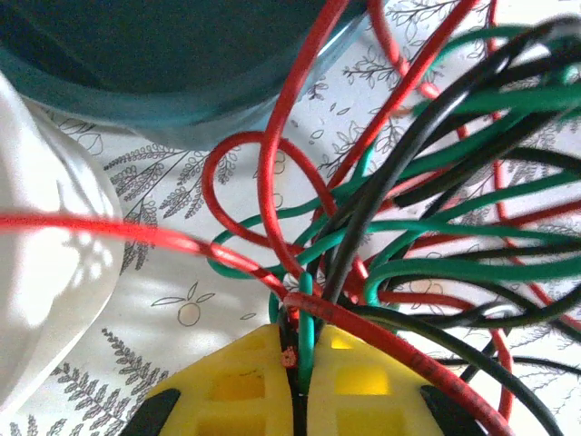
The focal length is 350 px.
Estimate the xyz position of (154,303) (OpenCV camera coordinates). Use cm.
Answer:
(-5.0, 3.1, 12.7)

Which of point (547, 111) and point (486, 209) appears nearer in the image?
point (547, 111)

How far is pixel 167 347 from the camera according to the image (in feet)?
0.415

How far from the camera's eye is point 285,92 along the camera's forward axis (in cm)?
7.2

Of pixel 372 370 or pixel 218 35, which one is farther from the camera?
pixel 218 35

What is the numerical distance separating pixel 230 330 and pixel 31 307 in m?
0.076

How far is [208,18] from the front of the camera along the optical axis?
13.4cm

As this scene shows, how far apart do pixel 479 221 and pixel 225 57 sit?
0.117 m

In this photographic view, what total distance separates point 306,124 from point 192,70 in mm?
47

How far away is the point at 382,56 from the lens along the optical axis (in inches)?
5.58

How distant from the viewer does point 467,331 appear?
0.439ft

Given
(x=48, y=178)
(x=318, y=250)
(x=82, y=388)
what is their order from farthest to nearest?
(x=82, y=388) → (x=318, y=250) → (x=48, y=178)

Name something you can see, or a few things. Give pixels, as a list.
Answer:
- green cable [306, 318]

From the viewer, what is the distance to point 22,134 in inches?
2.42

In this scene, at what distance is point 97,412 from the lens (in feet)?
0.403

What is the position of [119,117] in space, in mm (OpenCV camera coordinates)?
(-33, -19, 67)

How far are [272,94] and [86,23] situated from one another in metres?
0.105

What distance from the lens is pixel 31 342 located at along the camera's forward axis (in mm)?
61
